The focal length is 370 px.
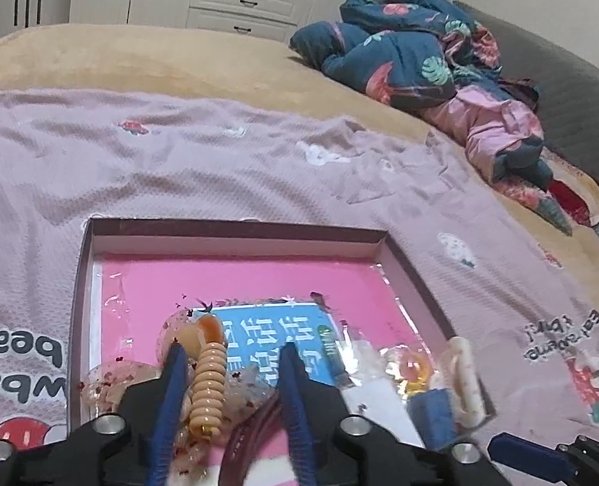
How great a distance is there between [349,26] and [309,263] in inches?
47.67

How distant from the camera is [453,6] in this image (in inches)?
45.82

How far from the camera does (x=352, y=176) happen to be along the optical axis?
54.2cm

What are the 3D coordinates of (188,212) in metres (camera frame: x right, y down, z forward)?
(-0.110, -0.032, 0.360)

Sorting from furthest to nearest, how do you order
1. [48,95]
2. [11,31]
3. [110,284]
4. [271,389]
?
[11,31], [48,95], [110,284], [271,389]

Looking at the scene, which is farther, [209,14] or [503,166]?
[209,14]

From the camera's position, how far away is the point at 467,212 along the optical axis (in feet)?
1.935

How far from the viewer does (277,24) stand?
2.367m

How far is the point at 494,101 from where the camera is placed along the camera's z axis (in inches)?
36.80

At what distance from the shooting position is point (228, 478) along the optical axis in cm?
17.6

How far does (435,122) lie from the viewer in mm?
1114

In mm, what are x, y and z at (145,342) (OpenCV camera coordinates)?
(-108, 70, 241)

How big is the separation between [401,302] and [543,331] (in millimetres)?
243

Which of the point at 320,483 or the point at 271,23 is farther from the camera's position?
the point at 271,23

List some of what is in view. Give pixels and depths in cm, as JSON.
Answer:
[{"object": "orange clip", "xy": [208, 392], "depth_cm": 19.4}, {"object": "pink tray", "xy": [413, 268], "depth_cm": 37.1}]

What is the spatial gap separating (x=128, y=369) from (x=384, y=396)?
0.169 m

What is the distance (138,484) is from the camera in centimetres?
5.7

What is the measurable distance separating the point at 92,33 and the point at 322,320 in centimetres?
129.3
